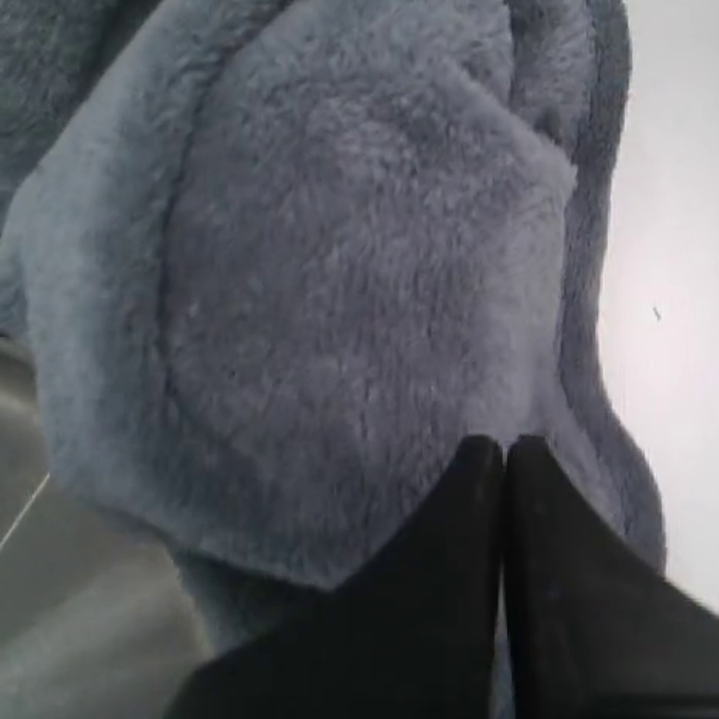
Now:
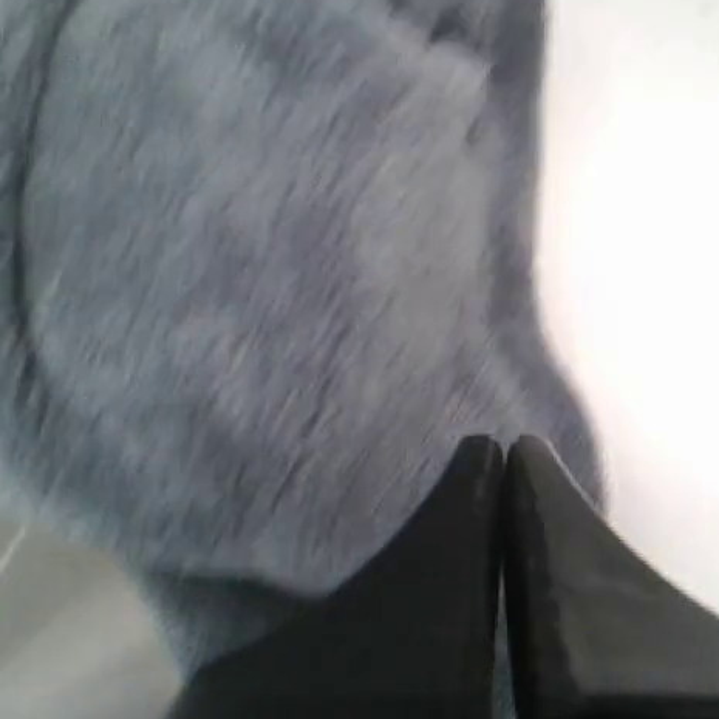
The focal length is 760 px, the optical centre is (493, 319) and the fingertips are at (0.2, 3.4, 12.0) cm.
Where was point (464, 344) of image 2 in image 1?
[542, 394]
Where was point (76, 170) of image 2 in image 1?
[224, 209]
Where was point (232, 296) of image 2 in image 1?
[371, 336]
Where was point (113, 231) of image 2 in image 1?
[257, 266]
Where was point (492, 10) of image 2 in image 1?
[578, 114]
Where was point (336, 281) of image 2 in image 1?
[465, 335]
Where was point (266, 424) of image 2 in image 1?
[397, 458]
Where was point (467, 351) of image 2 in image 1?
[545, 402]
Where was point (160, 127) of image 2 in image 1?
[309, 181]
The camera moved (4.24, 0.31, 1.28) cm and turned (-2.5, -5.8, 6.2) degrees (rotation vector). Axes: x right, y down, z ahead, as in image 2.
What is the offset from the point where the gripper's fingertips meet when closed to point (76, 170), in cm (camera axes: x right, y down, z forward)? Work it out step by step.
Match in image 1: (224, 209)
Lens distortion: small
Corrected for the turn = (224, 209) rotated by (2.5, 5.8, -6.2) degrees = (295, 204)
Disparity in x = 295 - 76 = 219 px
Pixels from centre = 295 - 493 = -198 px
Depth = (focal length · move right - pixels from centre · move ahead) / disparity = (760 · 4.24 - (-198) · 1.28) / 219 = (3222.4 - (-253.44)) / 219 = 3475.84 / 219 = 15.9 cm
Right of the camera = (x - centre x) · depth / focal length = (76 - 493) · 15.9 / 760 = -8.7 cm
Down from the camera = (y - centre y) · depth / focal length = (170 - 319) · 15.9 / 760 = -3.1 cm
From the fingertips = (right, down, depth) - fingertips = (-8.7, -3.1, 15.9) - (0.2, 3.4, 12.0) = (-8.9, -6.5, 3.9) cm
Between the fingers? no
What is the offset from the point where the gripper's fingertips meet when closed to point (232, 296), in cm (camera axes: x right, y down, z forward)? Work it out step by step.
Match in image 1: (371, 336)
Lens distortion: small
Corrected for the turn = (371, 336) rotated by (2.5, 5.8, -6.2) degrees = (450, 312)
Disparity in x = 450 - 232 = 218 px
Pixels from centre = 450 - 493 = -43 px
Depth = (focal length · move right - pixels from centre · move ahead) / disparity = (760 · 4.24 - (-43) · 1.28) / 218 = (3222.4 - (-55.04)) / 218 = 3277.44 / 218 = 15.0 cm
Right of the camera = (x - centre x) · depth / focal length = (232 - 493) · 15.0 / 760 = -5.2 cm
Down from the camera = (y - centre y) · depth / focal length = (296 - 319) · 15.0 / 760 = -0.5 cm
From the fingertips = (right, down, depth) - fingertips = (-5.2, -0.5, 15.0) - (0.2, 3.4, 12.0) = (-5.4, -3.9, 3.0) cm
Between the fingers? no
